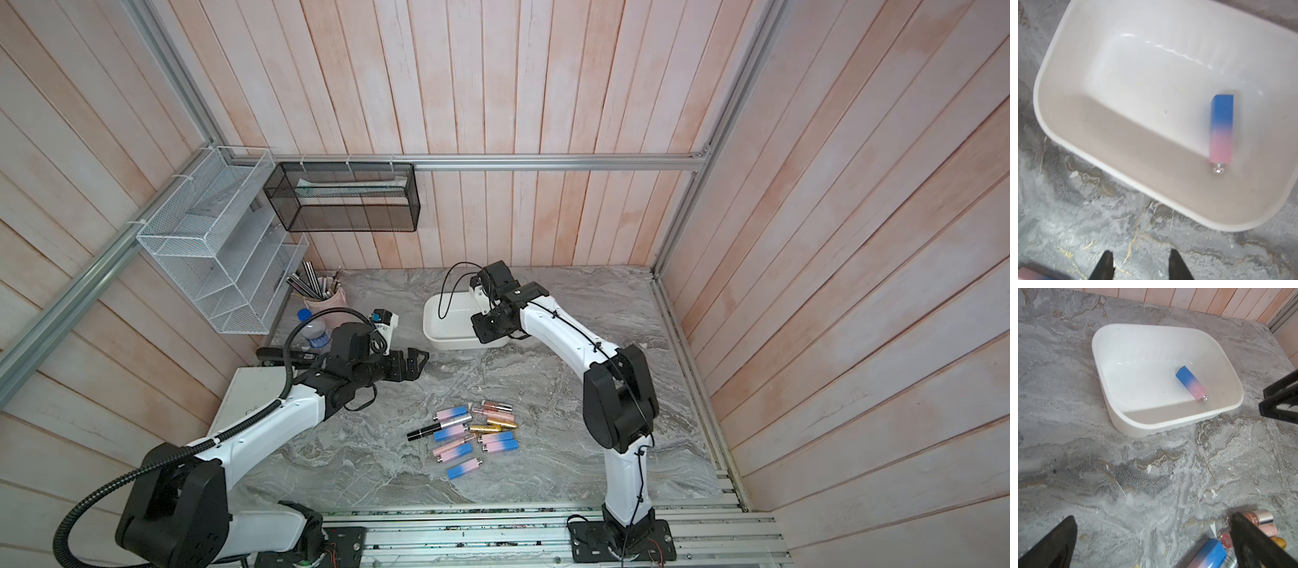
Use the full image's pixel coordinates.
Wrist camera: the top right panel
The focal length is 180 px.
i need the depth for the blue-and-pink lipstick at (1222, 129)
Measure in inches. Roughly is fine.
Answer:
8
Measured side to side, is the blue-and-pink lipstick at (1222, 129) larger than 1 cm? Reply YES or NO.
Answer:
YES
